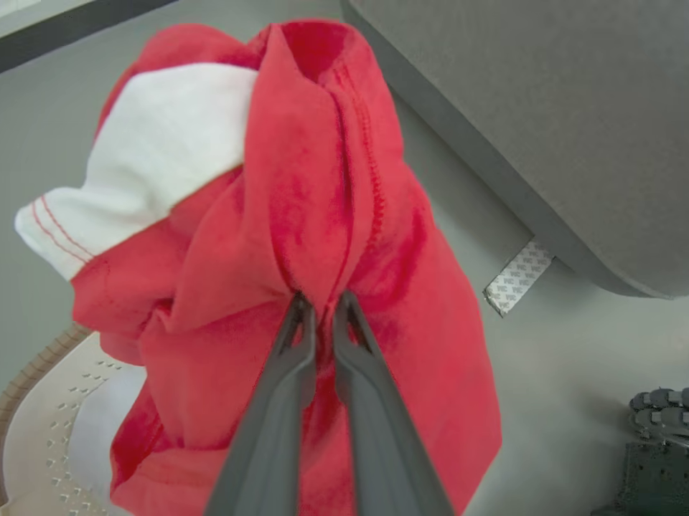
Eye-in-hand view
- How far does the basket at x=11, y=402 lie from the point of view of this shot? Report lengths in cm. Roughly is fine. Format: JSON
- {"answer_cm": 19}
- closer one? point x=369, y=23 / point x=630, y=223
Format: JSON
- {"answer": "point x=630, y=223"}
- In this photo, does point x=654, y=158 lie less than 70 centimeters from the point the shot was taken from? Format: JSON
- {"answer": true}
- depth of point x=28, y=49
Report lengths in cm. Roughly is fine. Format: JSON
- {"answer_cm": 41}
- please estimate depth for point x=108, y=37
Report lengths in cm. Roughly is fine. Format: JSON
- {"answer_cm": 46}
